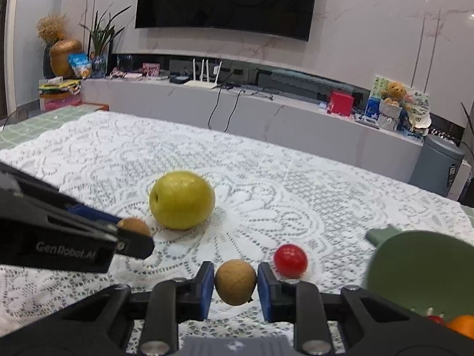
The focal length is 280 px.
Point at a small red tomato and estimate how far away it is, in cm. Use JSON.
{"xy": [290, 260], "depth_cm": 23.7}
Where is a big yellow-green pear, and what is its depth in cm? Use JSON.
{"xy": [182, 205], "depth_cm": 25.1}
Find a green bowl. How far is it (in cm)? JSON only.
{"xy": [436, 268], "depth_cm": 19.4}
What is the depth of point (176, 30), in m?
1.612
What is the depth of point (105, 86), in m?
1.704
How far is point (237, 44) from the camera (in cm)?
156.6
